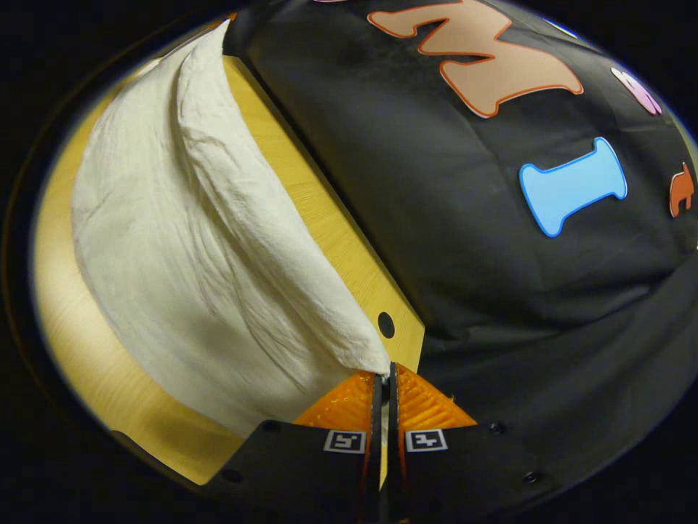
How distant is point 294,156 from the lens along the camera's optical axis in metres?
0.403

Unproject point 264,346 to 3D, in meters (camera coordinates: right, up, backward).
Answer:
(-0.068, -0.073, -0.161)

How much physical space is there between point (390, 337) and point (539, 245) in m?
0.366

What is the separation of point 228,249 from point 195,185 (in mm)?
69

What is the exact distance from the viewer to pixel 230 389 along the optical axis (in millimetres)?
133

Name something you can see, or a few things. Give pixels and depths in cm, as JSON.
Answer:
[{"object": "trousers", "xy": [193, 247], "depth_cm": 15.3}, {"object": "table", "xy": [324, 211], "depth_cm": 41.8}]

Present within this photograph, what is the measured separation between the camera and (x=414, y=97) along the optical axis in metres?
0.297

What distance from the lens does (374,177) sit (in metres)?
0.406

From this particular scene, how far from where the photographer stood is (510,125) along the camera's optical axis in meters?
0.272

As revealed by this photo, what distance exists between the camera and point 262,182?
14.2cm

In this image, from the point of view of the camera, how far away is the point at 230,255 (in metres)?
0.158

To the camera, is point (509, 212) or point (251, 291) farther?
point (509, 212)

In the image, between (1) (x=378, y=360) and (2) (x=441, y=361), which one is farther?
(2) (x=441, y=361)

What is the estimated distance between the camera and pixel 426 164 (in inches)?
13.62

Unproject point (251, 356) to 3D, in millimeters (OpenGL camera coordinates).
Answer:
(-78, -80, -155)

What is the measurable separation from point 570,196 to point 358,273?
47.3cm

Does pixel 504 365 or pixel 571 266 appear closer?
pixel 571 266

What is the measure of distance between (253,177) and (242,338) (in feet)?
0.431
